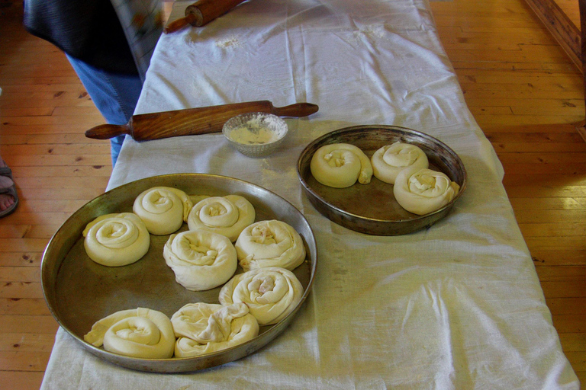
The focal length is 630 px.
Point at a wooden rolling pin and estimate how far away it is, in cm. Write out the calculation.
Position in the image: (193, 121)
Opposite edges: (85, 135), (314, 105)
Apparent span = √((314 - 85)² + (135 - 105)²) = 231 px
Actual span ≈ 46.3 cm
Distance = focal length · actual span / apparent span = 630 · 46.3 / 231 = 126.3 cm
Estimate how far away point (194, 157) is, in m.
1.217
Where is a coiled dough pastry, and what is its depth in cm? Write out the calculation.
Position in the image: (134, 334)
Opposite edges: (85, 334), (174, 337)
Apparent span = √((174 - 85)² + (337 - 334)²) = 89 px
Actual span ≈ 12.4 cm
Distance = focal length · actual span / apparent span = 630 · 12.4 / 89 = 87.8 cm
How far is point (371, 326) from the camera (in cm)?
92.5
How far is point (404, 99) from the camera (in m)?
1.384
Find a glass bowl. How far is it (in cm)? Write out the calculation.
Position in the image: (255, 133)
Opposite edges: (222, 132), (286, 133)
Apparent span = √((286 - 222)² + (133 - 132)²) = 64 px
Actual span ≈ 12.8 cm
Distance = focal length · actual span / apparent span = 630 · 12.8 / 64 = 126.0 cm
